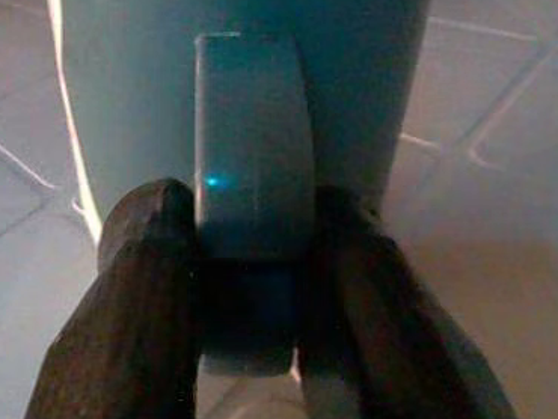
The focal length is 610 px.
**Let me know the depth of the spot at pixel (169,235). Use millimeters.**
That's 75 mm.

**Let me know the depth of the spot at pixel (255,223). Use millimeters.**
That's 77 mm.

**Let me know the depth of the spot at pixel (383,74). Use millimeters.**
That's 109 mm.

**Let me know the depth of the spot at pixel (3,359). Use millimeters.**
That's 157 mm.

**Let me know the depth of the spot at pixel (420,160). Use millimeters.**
That's 215 mm.

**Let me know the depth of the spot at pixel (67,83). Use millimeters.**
That's 116 mm.

